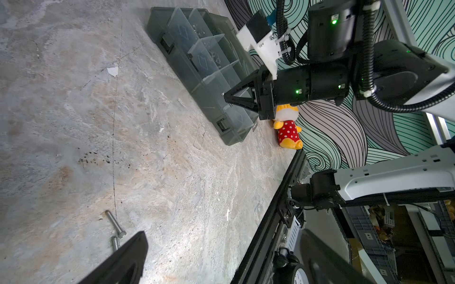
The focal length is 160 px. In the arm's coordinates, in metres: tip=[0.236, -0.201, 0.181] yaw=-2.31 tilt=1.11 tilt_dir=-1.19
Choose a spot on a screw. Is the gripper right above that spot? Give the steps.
Screw: pixel (122, 233)
Going straight down, the gripper lands at: (137, 233)
Error right in the picture ≈ -0.019 m
Error up in the picture ≈ 0.000 m
Picture right, in the arm's axes = (cos(yaw), sin(yaw)) = (cos(-2.31), sin(-2.31)) = (-0.674, -0.739)
Picture up, in the arm's axes = (-sin(yaw), cos(yaw)) = (0.739, -0.674)
Move = error right × picture right + error up × picture up = -0.019 × (-0.674, -0.739) + 0.000 × (0.739, -0.674) = (0.013, 0.014) m
Goal = tip + move = (0.236, -0.201) + (0.013, 0.014) = (0.249, -0.187) m
Distance to move = √(0.013² + 0.014²) = 0.019 m
Lined up (within 0.02 m)? 0.019 < 0.02, so yes
